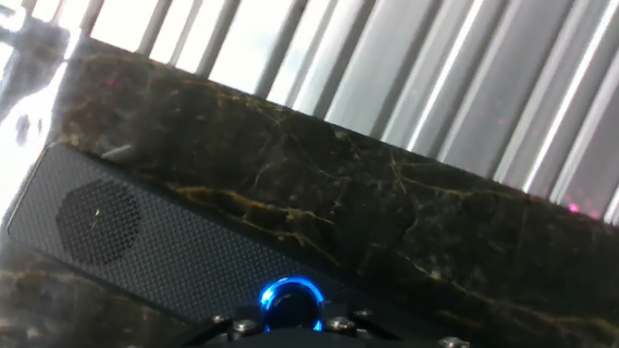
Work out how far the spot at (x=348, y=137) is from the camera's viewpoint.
29.9 cm

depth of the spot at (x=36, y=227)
24.4 cm

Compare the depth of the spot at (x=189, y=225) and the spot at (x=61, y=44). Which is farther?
The spot at (x=61, y=44)

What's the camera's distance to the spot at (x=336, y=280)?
23.4 cm

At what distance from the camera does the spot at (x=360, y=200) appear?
30.1 cm

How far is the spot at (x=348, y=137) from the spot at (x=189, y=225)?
11.0 cm

